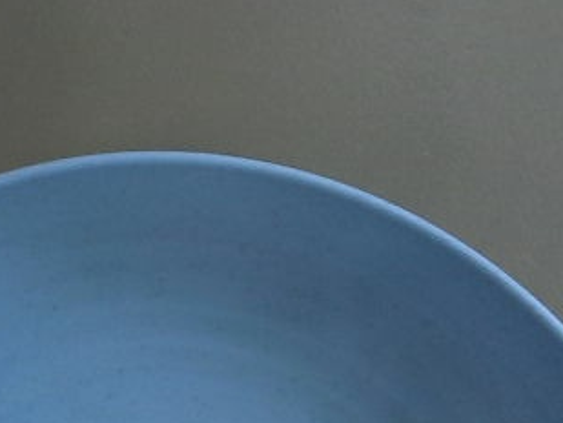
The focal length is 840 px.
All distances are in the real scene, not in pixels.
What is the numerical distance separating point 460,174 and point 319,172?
0.114 ft

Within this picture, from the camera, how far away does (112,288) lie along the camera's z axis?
19.4 cm

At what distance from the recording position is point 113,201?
7.30 inches

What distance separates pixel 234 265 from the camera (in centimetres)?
19.4

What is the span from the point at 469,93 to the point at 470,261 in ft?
0.196

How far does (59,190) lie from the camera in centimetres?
18.2

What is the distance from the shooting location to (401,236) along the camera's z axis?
0.182 metres

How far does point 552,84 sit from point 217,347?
108mm

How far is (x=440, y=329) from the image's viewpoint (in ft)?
0.611

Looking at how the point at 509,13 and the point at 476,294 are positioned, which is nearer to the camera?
the point at 476,294

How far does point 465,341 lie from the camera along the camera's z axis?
7.27 inches

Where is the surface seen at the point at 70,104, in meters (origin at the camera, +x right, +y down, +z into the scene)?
(-0.054, -0.028, 0.215)

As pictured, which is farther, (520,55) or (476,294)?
(520,55)

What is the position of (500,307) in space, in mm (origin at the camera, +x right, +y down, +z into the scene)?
(45, 20, 180)

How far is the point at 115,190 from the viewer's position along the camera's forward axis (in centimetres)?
18.4

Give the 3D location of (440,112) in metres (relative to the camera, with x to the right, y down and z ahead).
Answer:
(0.040, -0.025, 0.222)

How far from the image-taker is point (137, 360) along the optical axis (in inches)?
7.65

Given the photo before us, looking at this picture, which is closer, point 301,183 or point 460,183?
point 301,183

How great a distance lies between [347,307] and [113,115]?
0.077 m

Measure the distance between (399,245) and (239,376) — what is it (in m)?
0.048

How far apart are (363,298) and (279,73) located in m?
0.066
